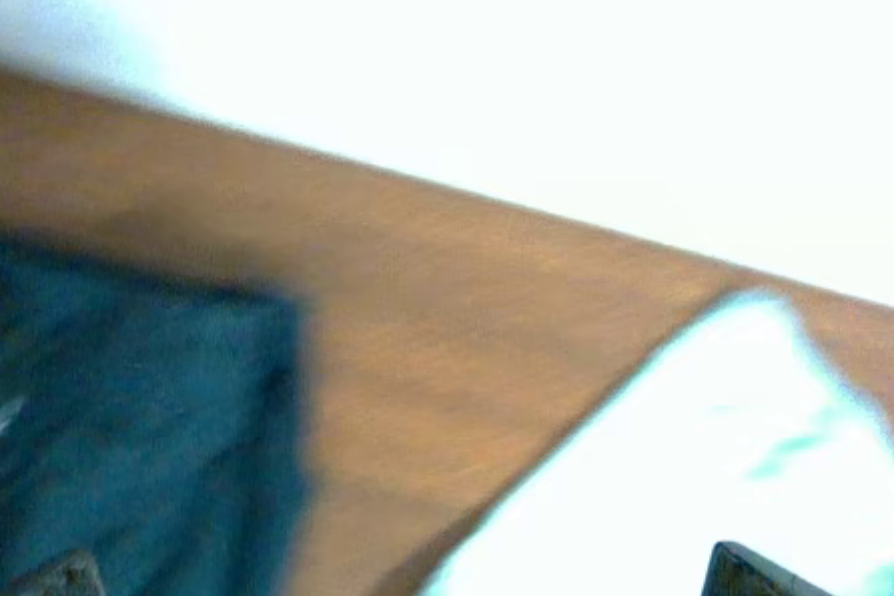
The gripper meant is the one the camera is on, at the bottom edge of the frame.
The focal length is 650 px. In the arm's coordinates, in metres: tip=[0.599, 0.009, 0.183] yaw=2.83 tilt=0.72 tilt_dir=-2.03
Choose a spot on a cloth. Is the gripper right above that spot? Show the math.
Cloth: at (738, 450)
Spot straight below the gripper: (350, 539)
Gap right in the image ≈ 0.183 m
Gap up in the image ≈ 0.042 m
Image right, in the arm's axes = (cos(yaw), sin(yaw)) = (cos(2.83), sin(2.83)) = (-0.952, 0.307)
Image up, in the arm's axes = (-sin(yaw), cos(yaw)) = (-0.307, -0.952)
Move = gap right × image right + gap up × image up = 0.183 × (-0.952, 0.307) + 0.042 × (-0.307, -0.952) = (-0.187, 0.016) m
Goal = tip + move = (0.599, 0.009) + (-0.187, 0.016) = (0.412, 0.025) m
Length of the move = √((-0.187)² + 0.016²) = 0.188 m
Lined up (within 0.02 m)? 0.188 ≥ 0.02, so no
